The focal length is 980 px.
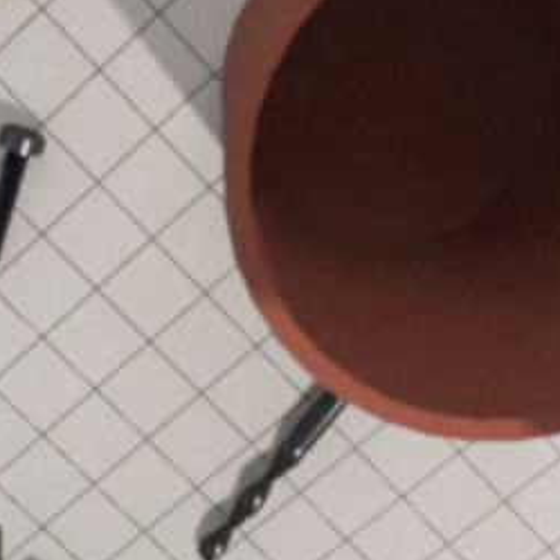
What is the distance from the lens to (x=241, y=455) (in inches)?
8.53

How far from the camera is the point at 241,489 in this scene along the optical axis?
0.719ft

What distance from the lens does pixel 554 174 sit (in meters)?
0.18

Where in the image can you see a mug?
[513,163]

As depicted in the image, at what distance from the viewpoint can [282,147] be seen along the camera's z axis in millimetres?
192

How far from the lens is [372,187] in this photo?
19.6 cm

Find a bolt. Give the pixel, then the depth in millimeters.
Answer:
[5,192], 188 millimeters

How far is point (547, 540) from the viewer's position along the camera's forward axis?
8.96 inches

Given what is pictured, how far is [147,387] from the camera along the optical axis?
210 mm

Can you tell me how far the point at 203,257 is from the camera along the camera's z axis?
202 mm
